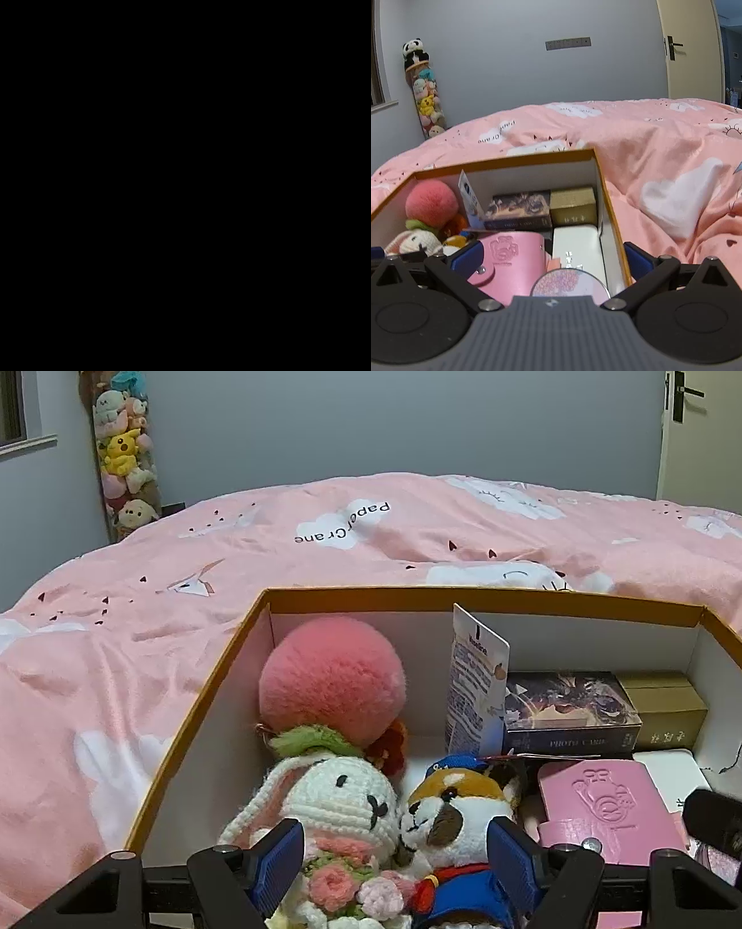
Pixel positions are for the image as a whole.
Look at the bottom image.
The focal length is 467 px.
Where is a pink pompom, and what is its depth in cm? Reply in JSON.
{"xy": [334, 686], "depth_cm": 23.5}
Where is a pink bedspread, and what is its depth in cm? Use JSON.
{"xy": [84, 699], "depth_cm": 29.4}
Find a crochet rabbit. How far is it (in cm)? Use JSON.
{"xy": [334, 799], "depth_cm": 20.5}
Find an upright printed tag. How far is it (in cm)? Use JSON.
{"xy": [475, 679], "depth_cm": 24.8}
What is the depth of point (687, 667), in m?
0.294
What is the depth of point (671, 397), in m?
1.473
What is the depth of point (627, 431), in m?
1.668
